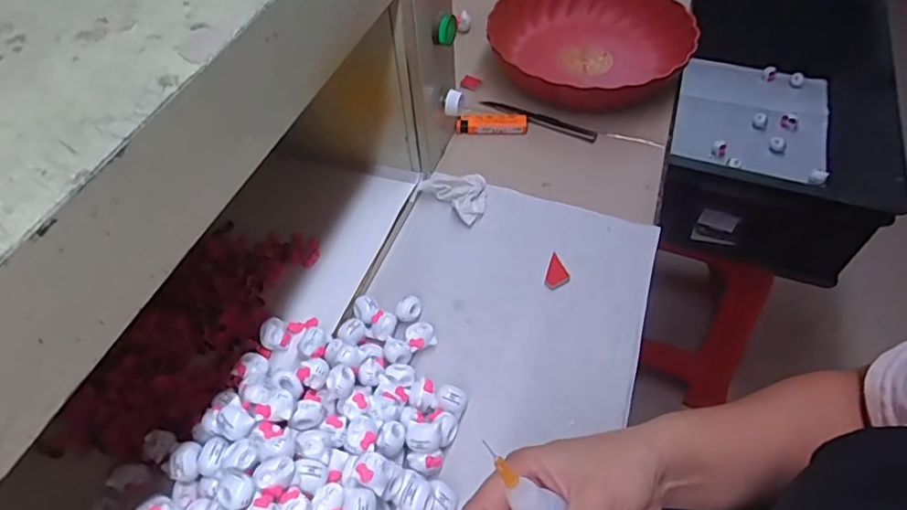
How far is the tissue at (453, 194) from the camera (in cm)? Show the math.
Edge pixels: (418, 189), (486, 189)
Real size across the view: about 7.0 cm
Size in the image = 486 - 418 = 68 px
Focal length: about 560 px
Distance from the camera = focal length * real size / size in the image = 560 * 7.0 / 68 = 57.6 cm
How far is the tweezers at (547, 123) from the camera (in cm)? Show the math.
Edge pixels: (483, 101), (596, 139)
Real size across the view: about 13.7 cm
Size in the image = sqrt((596 - 483)^2 + (139 - 101)^2) = 119 px
Distance from the camera = focal length * real size / size in the image = 560 * 13.7 / 119 = 64.5 cm
